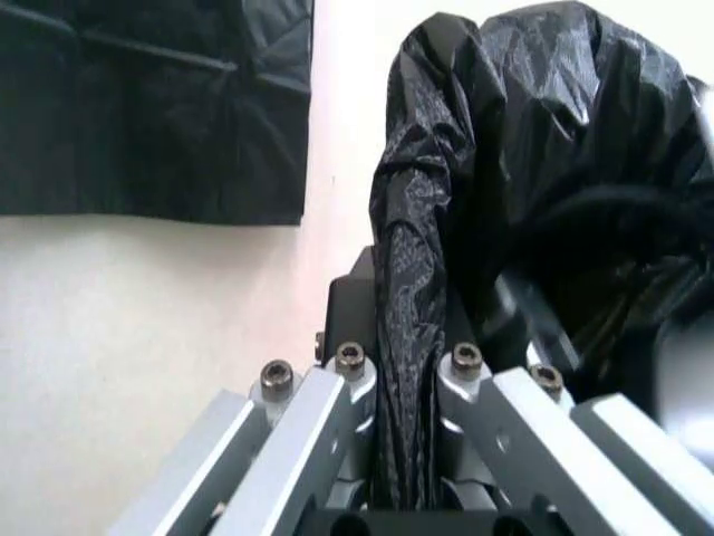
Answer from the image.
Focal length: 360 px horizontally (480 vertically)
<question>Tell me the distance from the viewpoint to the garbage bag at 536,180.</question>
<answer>11.9 cm</answer>
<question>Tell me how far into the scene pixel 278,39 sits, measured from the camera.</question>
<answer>37.5 cm</answer>
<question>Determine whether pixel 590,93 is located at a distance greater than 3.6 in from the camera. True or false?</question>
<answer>True</answer>
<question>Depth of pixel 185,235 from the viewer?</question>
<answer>40.0 cm</answer>
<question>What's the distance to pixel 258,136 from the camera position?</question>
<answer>38.1 cm</answer>
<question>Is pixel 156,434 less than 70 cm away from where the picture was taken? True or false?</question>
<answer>True</answer>
